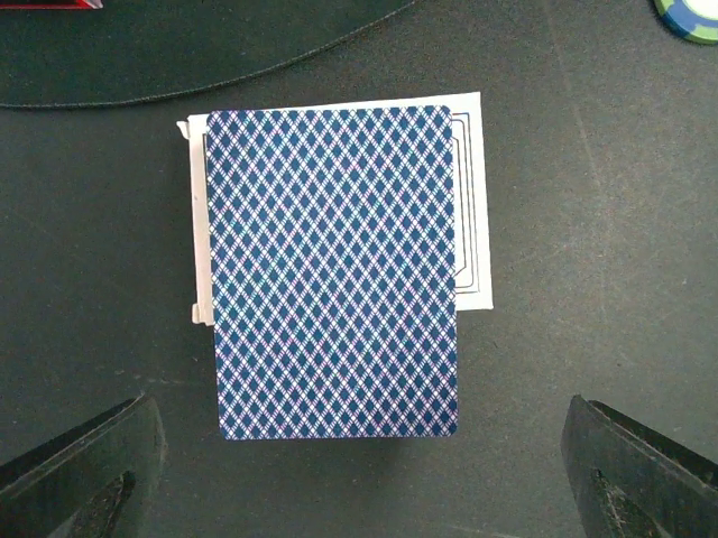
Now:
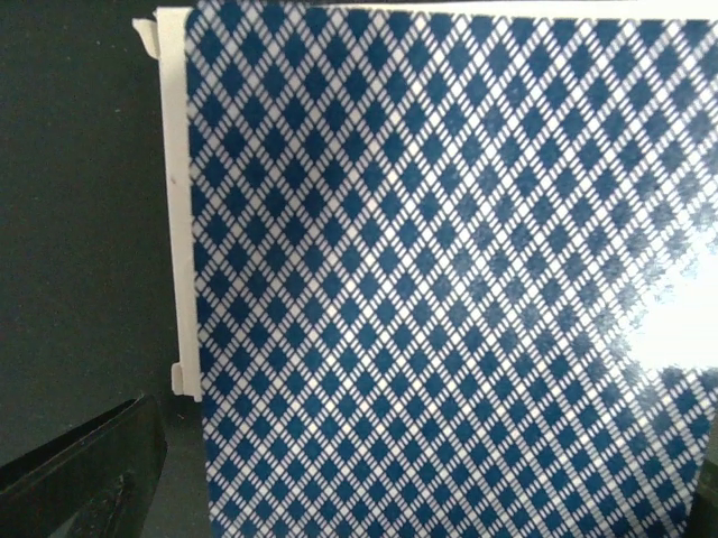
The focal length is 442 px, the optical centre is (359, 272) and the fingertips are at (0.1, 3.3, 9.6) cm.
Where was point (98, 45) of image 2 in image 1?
[153, 135]
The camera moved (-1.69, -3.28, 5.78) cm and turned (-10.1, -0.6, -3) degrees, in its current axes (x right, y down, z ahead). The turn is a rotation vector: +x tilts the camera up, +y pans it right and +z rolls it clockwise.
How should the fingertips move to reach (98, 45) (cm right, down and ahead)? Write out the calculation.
Match in image 1: (153, 135)
Lens distortion: small
Without the rotation = (153, 135) rotated by (10.1, 0.6, 3) degrees = (153, 33)
Parallax in x = 153 - 98 = 55 px
Pixels from centre = 153 - 359 = -206 px
Depth = (focal length * move right - pixels from centre * move ahead) / parallax = (442 * (-1.69) - (-206) * 5.78) / 55 = (-746.98 - (-1190.68)) / 55 = 443.7 / 55 = 8.1 cm
Right of the camera = (x - centre x) * depth / focal length = (98 - 359) * 8.1 / 442 = -4.8 cm
Down from the camera = (y - centre y) * depth / focal length = (45 - 272) * 8.1 / 442 = -4.2 cm
Offset = (right, down, depth) - fingertips = (-4.8, -4.2, 8.1) - (0.1, 3.3, 9.6) = (-4.9, -7.5, -1.5) cm
If I closed now, would that point be between the fingertips? no
